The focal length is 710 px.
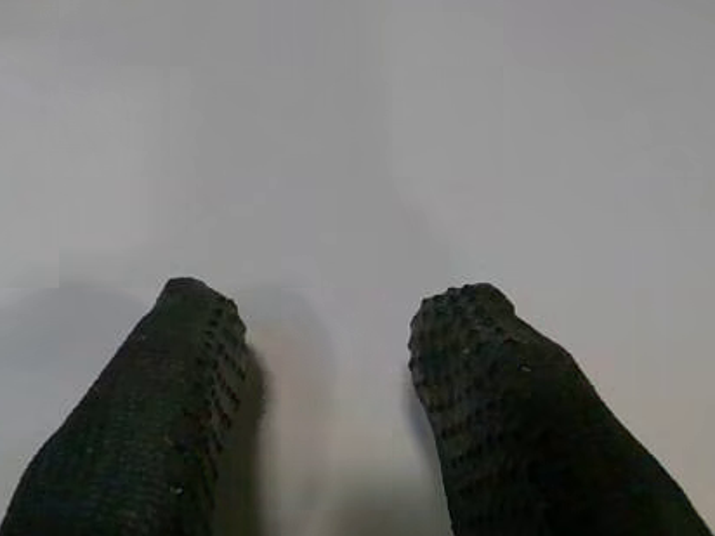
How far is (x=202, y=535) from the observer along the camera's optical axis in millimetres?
72

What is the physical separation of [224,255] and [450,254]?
48 mm

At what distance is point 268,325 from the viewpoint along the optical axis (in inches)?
4.92

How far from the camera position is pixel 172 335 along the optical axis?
7.9 cm

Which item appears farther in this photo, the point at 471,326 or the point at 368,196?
the point at 368,196

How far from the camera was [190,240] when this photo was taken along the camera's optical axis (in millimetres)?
132

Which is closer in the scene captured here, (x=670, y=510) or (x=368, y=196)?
(x=670, y=510)

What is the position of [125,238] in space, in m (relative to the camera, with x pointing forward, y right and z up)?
(0.128, -0.044, 0.006)

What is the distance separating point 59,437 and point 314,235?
0.271 feet

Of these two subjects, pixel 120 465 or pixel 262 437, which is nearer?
pixel 120 465

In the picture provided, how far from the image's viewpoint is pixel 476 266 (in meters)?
0.150

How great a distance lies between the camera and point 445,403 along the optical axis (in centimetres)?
9.9

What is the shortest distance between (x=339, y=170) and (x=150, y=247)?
4.8 cm

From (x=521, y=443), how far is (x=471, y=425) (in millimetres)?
13

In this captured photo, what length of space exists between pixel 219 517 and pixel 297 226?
0.061 meters

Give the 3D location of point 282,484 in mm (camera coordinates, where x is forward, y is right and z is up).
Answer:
(108, -12, -34)

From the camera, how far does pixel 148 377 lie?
0.230ft

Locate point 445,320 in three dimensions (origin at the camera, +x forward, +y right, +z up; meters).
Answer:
(0.099, 0.012, -0.007)

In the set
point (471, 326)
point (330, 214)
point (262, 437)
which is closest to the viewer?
point (471, 326)

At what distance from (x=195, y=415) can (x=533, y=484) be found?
0.033m

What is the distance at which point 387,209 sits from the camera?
15.3 centimetres

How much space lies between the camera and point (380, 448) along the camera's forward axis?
0.382ft

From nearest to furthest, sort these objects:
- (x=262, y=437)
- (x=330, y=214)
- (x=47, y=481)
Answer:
(x=47, y=481) < (x=262, y=437) < (x=330, y=214)
